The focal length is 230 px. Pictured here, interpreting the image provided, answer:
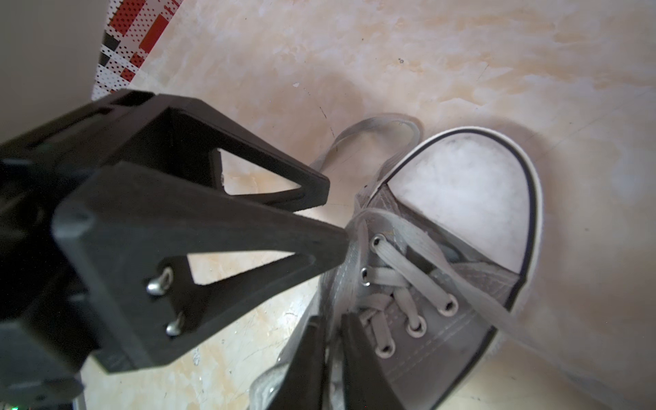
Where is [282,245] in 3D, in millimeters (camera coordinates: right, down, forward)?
(-16, 14, 78)

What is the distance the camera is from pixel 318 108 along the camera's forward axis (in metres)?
0.208

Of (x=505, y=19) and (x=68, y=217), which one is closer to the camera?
(x=68, y=217)

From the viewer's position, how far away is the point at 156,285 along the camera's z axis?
6.3 cm

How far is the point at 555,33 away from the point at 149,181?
0.746 ft

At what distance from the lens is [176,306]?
7.3 cm

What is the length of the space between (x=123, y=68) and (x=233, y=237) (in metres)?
0.547

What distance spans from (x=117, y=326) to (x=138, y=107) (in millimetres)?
74

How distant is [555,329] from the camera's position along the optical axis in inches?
4.50

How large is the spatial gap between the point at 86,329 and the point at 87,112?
0.067 m

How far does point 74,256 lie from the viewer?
50mm

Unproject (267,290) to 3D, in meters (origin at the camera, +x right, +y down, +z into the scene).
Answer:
(-0.025, 0.033, 0.091)

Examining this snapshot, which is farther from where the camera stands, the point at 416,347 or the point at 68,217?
the point at 416,347

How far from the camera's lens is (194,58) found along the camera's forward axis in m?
0.317

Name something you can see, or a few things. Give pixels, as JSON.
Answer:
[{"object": "pale grey lace strand", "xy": [363, 241]}]

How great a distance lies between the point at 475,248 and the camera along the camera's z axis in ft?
0.344

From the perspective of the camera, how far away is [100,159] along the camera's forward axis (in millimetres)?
61

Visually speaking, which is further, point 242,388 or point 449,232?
point 242,388
